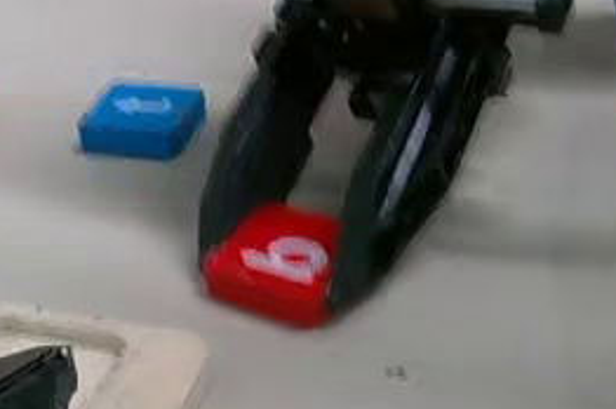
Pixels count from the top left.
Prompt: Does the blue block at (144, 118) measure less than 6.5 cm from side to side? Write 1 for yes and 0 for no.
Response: 1

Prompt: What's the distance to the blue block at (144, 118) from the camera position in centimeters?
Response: That's 27.8 cm.

